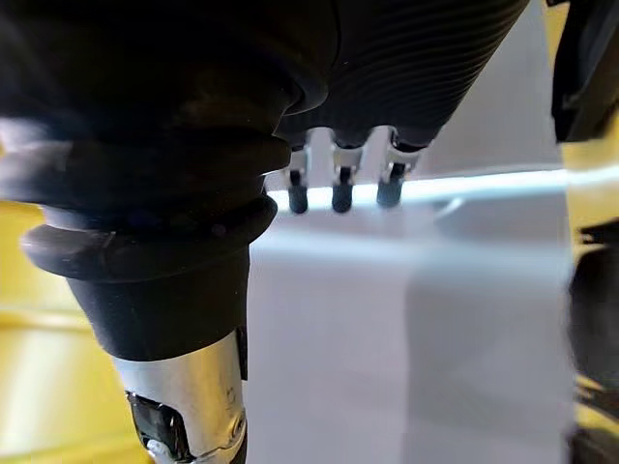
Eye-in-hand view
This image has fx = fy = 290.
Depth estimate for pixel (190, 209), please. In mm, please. Seen from the camera, pixel (190, 209) lies at a depth of 63 mm.
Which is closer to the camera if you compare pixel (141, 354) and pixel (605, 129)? Between pixel (141, 354) and pixel (605, 129), the one more in the foreground is pixel (141, 354).
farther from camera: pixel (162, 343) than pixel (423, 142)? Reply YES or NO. NO
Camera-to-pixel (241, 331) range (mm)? From the viewpoint of this photo, pixel (241, 331) is 100 mm away.
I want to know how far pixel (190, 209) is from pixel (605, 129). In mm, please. The estimated distance from pixel (605, 129) to pixel (190, 209) is 262 mm.
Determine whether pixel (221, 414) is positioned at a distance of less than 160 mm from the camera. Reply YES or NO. YES
